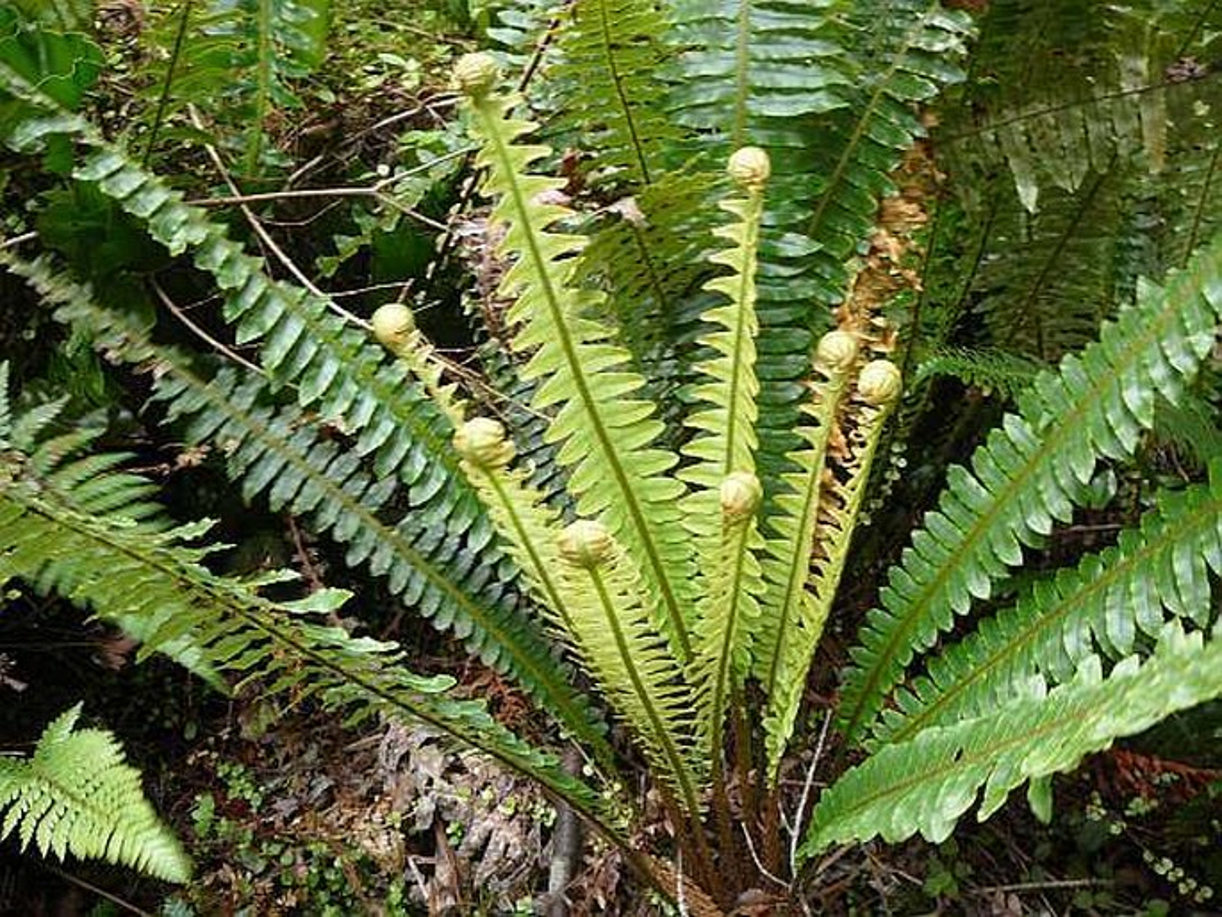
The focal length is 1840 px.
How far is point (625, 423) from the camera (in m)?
1.161
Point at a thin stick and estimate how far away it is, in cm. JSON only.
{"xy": [338, 190], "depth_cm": 153.1}
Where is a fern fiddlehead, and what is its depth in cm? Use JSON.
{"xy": [582, 366], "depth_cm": 114.4}
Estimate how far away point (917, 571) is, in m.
1.271
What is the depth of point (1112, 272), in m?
1.418
